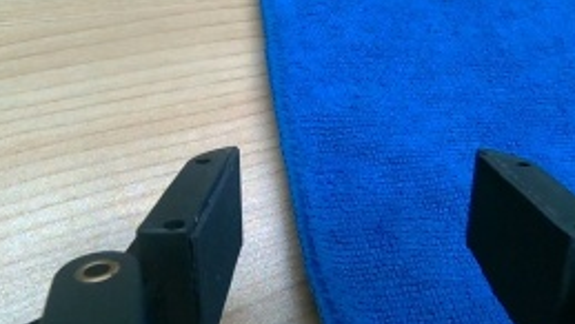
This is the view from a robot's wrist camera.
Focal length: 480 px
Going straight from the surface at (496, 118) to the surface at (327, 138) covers 6.8 centimetres.
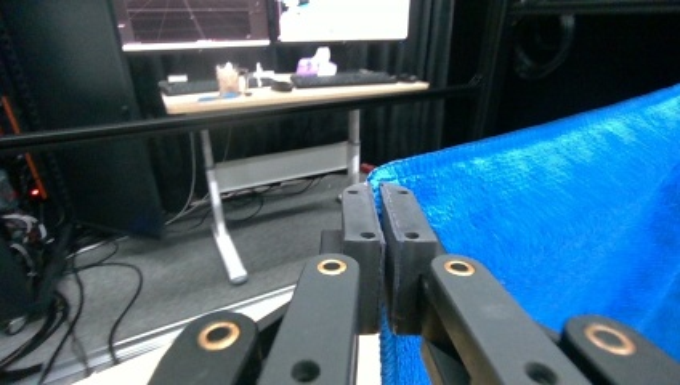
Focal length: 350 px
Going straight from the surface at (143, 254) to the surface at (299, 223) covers 74.3 centimetres.
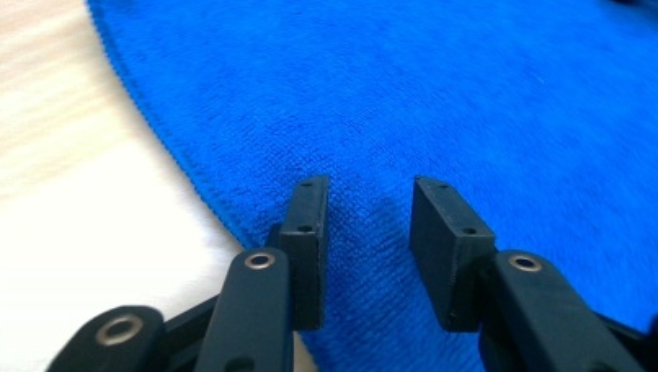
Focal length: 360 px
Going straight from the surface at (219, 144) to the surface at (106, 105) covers 5.1 centimetres.
